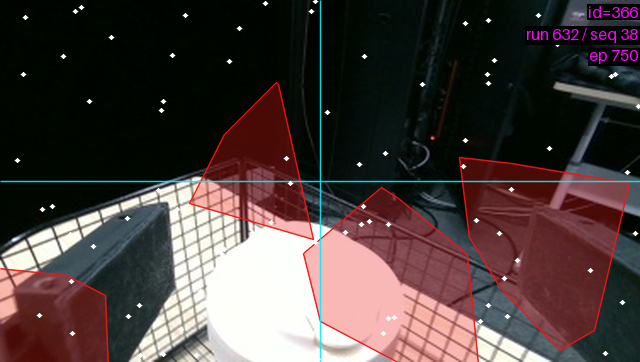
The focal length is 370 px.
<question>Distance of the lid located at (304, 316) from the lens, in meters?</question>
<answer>Somewhere near 0.14 meters.</answer>
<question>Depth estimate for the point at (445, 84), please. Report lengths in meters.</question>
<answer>1.87 meters.</answer>
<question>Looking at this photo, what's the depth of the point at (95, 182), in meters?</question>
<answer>Estimated at 1.08 meters.</answer>
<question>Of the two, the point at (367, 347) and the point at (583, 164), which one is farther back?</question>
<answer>Looks like the point at (583, 164).</answer>
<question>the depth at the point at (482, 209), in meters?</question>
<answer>Somewhere near 1.92 meters.</answer>
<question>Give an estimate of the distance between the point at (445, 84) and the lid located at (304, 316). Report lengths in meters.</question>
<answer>Estimated: 1.92 meters.</answer>
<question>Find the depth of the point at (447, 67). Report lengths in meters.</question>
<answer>Depth: 1.83 meters.</answer>
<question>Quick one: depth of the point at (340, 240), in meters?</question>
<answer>Approximately 0.18 meters.</answer>
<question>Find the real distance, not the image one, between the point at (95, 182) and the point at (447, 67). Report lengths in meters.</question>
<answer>My estimate is 1.60 meters.</answer>
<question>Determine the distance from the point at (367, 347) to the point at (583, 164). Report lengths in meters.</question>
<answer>Roughly 1.82 meters in a straight line.</answer>
